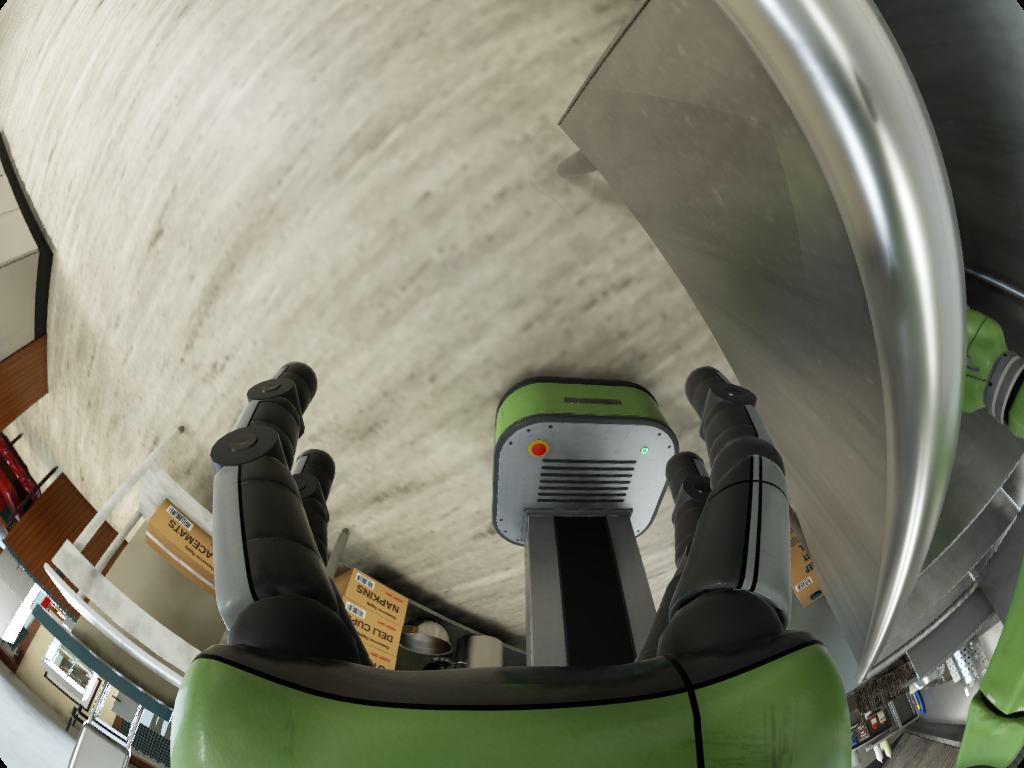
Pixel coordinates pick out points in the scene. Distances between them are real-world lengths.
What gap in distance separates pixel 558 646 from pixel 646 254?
912 millimetres

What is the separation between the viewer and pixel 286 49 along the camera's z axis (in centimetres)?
59.8

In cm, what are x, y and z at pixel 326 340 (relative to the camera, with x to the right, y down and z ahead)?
(-53.0, -12.4, 100.0)

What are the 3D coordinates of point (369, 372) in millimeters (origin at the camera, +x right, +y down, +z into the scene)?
(-410, -33, 1048)

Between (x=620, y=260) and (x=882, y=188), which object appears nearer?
(x=882, y=188)

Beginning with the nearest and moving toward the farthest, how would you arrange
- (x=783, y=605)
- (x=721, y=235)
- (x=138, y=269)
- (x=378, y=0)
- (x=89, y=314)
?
(x=783, y=605) → (x=721, y=235) → (x=378, y=0) → (x=138, y=269) → (x=89, y=314)

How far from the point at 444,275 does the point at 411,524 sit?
938 millimetres

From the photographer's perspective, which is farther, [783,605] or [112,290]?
[112,290]

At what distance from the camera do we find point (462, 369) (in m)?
1.042

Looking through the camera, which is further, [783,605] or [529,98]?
[529,98]

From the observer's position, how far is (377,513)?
4.361ft

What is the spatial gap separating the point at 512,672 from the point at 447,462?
1.206 m

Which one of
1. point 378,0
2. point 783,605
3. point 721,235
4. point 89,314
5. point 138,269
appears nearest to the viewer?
point 783,605

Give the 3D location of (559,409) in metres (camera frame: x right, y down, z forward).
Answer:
(0.106, 0.057, 0.848)

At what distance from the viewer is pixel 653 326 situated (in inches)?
38.46

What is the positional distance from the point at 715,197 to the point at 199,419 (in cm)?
167.4

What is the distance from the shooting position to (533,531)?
0.891m

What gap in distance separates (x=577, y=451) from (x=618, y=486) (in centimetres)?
16.6

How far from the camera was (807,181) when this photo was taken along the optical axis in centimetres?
9.6

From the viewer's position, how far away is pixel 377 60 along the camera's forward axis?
0.647 metres

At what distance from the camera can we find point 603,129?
253 mm

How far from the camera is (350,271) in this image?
90.8 centimetres

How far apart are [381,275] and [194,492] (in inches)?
59.87
